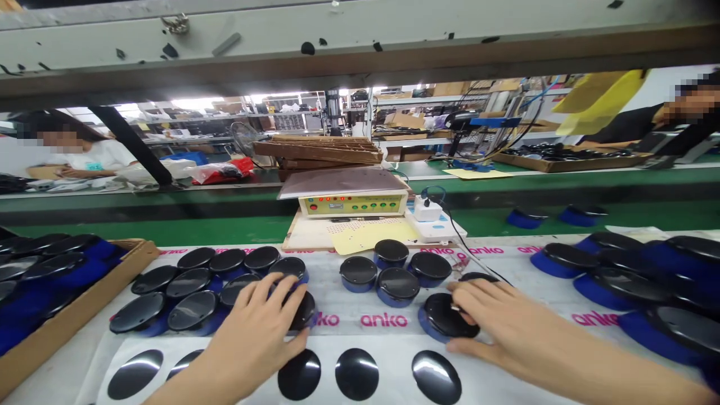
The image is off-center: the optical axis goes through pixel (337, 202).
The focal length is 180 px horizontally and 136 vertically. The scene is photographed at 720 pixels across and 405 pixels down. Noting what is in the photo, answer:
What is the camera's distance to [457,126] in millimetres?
1112

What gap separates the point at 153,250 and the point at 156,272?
5.05 inches

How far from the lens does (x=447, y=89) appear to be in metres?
1.593

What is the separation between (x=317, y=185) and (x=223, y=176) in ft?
2.010

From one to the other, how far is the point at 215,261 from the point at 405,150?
2736 millimetres

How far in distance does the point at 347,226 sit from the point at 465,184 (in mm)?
597

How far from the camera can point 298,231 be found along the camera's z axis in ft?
1.391

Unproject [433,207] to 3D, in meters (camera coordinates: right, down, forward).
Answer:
(0.200, 0.015, 0.367)

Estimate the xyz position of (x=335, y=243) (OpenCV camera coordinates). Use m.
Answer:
(-0.005, 0.120, 0.376)

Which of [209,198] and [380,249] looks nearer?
[380,249]

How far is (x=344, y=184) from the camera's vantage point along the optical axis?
45.4 centimetres

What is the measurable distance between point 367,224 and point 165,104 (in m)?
5.847

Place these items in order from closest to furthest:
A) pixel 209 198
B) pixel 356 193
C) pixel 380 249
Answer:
pixel 380 249
pixel 356 193
pixel 209 198

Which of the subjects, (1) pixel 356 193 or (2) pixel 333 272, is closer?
(2) pixel 333 272

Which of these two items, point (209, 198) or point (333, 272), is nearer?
point (333, 272)

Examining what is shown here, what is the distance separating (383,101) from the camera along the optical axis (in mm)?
1601

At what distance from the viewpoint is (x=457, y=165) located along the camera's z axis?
0.875 m

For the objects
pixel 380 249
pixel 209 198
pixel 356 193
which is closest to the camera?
pixel 380 249

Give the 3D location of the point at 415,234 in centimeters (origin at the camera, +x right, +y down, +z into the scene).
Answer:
(17.3, 9.6, 39.1)

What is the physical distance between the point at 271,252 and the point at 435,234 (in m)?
0.322

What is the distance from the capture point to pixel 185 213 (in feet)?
2.979

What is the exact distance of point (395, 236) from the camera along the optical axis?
389 mm

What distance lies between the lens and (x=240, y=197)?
899mm
